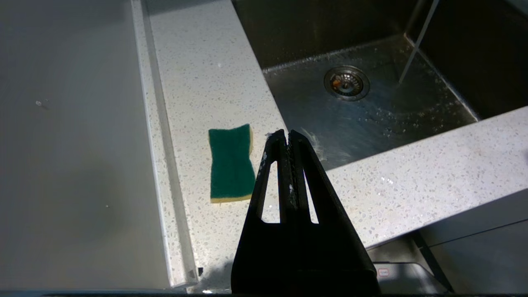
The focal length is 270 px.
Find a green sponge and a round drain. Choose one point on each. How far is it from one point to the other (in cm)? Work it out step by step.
Green sponge: pixel (229, 141), depth ≈ 35.6 cm
Round drain: pixel (347, 83), depth ≈ 70.4 cm
Gap in the image plane ≈ 31.3 cm
Depth gap = 70.4 − 35.6 = 34.8 cm
Distance = √(gap in the image plane² + depth gap²) = √(31.3² + 34.8²) = 46.8 cm
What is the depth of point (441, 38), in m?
0.682
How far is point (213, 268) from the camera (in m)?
0.288
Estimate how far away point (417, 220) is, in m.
0.310
